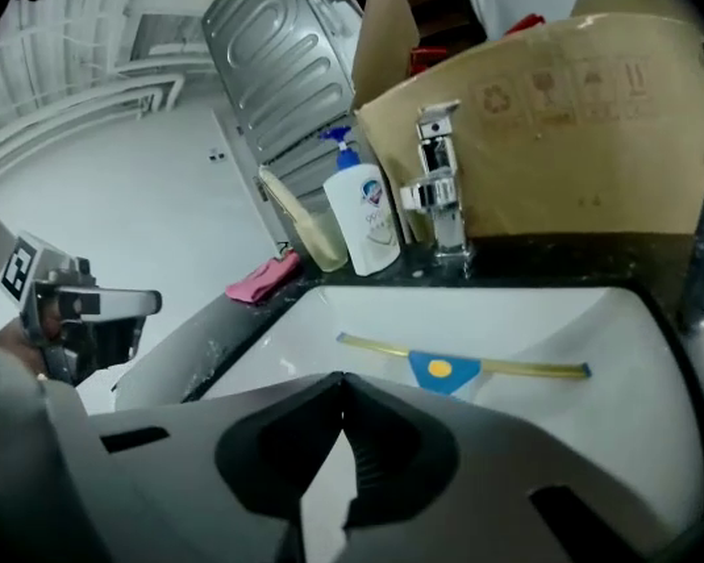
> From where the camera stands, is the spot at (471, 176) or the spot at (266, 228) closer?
the spot at (471, 176)
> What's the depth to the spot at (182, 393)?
~16.9 centimetres
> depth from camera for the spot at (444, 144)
~17.4 centimetres
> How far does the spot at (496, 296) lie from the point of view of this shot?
~18.4 centimetres
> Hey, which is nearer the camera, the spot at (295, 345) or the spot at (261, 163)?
the spot at (295, 345)
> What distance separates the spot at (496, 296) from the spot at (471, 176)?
~15.4 centimetres
